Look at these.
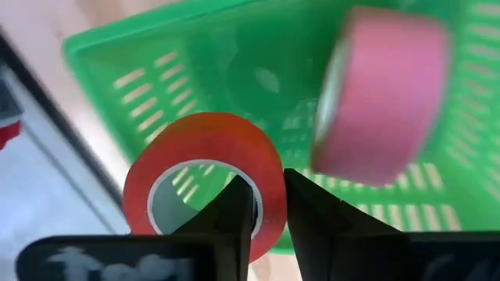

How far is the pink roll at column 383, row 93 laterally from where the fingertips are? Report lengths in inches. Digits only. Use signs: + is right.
+1.4

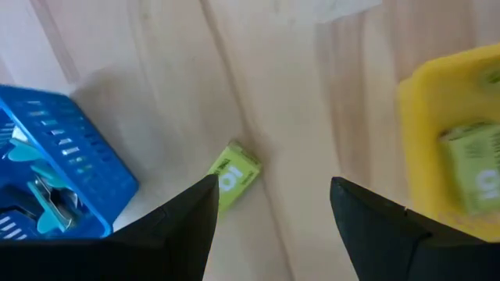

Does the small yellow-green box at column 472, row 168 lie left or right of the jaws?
right

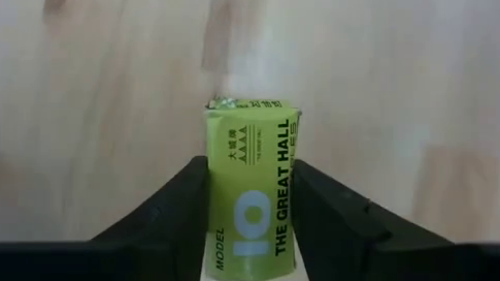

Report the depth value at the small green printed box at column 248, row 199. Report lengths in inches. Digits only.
3.8

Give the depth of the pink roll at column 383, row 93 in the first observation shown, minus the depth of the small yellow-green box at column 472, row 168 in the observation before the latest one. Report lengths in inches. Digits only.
-3.4

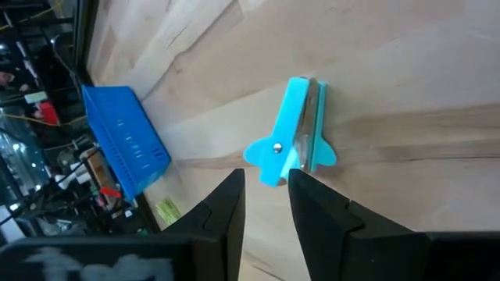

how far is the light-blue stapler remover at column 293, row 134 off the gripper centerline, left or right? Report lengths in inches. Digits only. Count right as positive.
+0.4

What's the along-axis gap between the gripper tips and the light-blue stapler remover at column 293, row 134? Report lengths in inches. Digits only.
0.7

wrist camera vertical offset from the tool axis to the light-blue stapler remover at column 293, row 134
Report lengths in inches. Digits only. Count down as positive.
-0.6

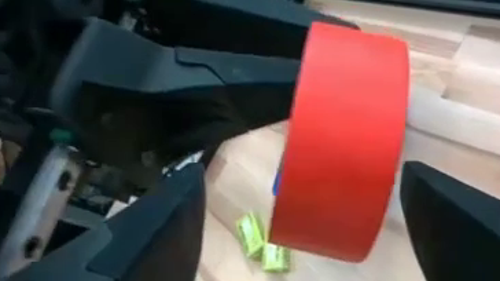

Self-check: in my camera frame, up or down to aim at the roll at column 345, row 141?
up

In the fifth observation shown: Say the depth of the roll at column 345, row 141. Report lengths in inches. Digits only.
4.1

